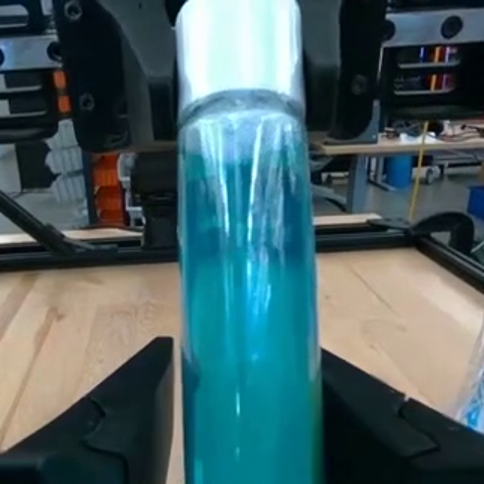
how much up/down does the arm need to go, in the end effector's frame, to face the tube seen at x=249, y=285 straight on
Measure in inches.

up: 1.0 in

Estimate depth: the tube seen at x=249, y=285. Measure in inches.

about 3.0 in

